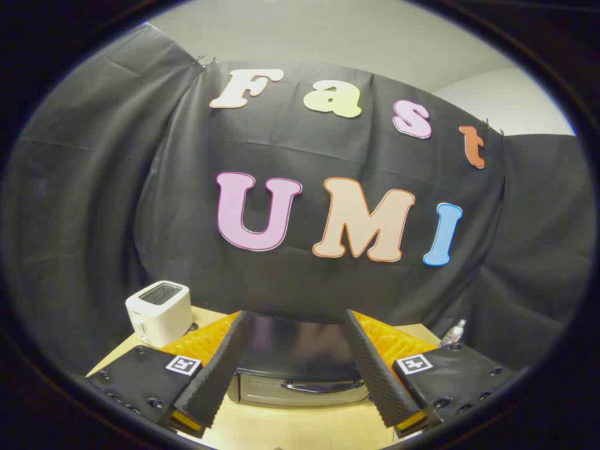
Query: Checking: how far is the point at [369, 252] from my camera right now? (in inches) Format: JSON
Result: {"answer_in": 27.4}
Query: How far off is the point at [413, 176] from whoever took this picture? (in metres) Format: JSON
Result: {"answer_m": 0.700}
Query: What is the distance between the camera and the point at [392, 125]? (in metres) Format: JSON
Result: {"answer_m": 0.699}
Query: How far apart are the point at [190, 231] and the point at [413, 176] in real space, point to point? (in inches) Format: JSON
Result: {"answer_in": 35.2}
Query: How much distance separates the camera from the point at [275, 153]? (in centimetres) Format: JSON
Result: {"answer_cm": 69.3}
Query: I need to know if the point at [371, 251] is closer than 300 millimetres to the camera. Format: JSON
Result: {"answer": false}
